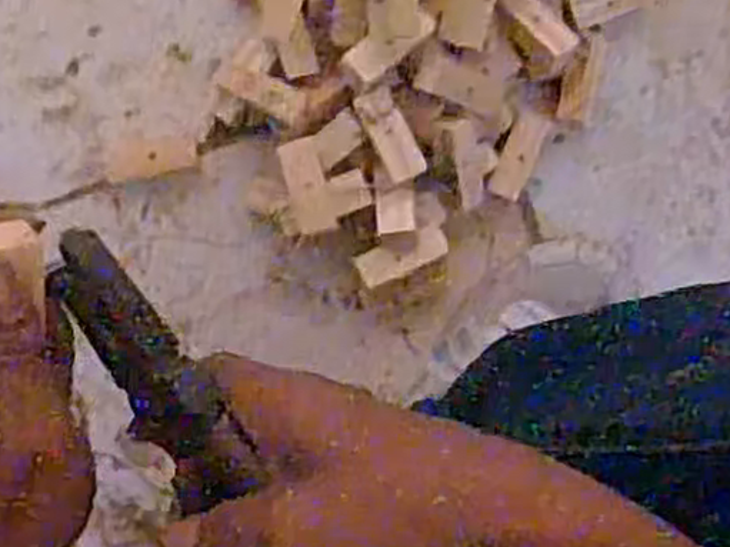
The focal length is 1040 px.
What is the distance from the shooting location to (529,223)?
62.0 centimetres

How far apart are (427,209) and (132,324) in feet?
0.898

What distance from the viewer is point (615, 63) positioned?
0.618 m

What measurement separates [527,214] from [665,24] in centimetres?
14.1

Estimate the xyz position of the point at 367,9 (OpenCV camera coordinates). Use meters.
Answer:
(0.001, -0.138, 0.546)

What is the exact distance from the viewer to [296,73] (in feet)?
1.907

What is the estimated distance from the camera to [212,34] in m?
0.602

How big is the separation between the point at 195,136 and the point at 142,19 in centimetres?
7.5

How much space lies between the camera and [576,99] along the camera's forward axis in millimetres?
615

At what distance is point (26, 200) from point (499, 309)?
0.276 meters

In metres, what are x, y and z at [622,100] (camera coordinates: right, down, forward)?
(0.152, -0.103, 0.622)

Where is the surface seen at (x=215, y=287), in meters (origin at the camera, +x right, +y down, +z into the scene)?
(-0.088, 0.008, 0.612)

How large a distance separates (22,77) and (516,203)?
29.6cm

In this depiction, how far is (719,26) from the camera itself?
2.065 feet

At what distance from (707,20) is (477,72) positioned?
15.5 centimetres

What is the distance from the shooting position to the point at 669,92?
0.627 meters

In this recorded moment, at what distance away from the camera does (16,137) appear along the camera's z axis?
0.596m

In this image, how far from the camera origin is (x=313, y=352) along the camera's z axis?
0.612m
